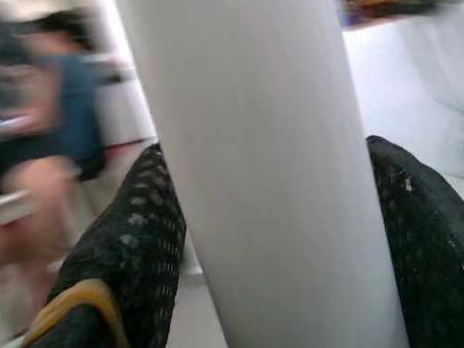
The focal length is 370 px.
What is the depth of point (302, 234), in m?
0.06
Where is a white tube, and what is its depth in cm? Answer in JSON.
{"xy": [256, 139], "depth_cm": 5.6}
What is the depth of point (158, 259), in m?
0.07
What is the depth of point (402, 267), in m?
0.07
